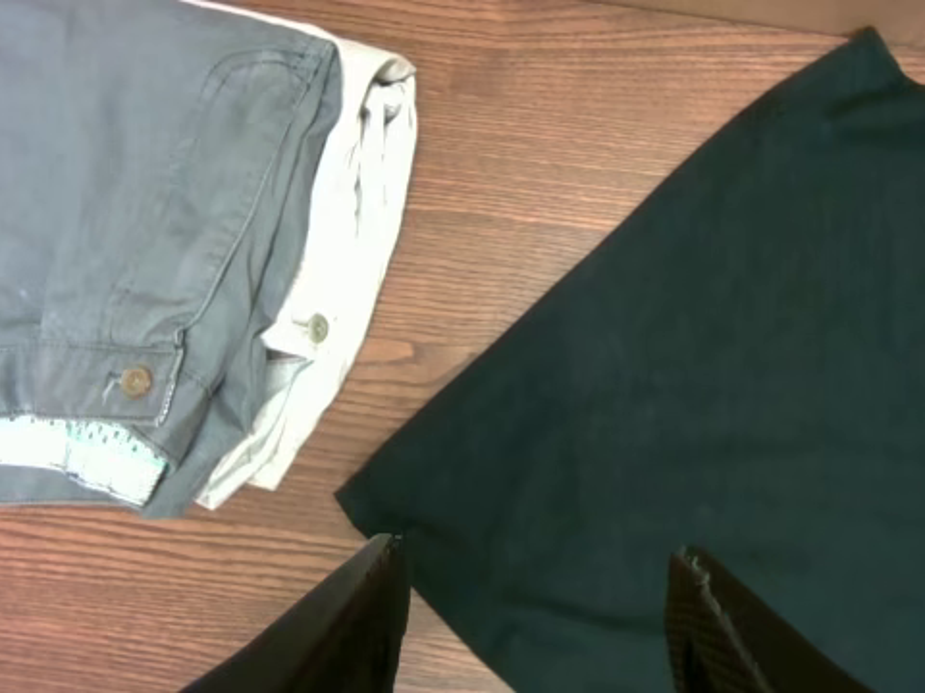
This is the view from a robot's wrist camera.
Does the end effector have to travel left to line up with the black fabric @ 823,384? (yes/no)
No.

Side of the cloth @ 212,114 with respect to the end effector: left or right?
left

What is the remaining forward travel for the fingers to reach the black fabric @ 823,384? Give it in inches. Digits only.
11.1

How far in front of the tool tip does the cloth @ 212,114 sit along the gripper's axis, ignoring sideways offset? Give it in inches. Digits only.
10.0

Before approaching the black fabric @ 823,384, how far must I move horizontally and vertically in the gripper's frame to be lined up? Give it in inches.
right: 7.2, then down: 5.0

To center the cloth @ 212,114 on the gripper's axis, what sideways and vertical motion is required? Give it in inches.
left: 6.4, then up: 1.6

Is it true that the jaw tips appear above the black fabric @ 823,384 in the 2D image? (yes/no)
No.

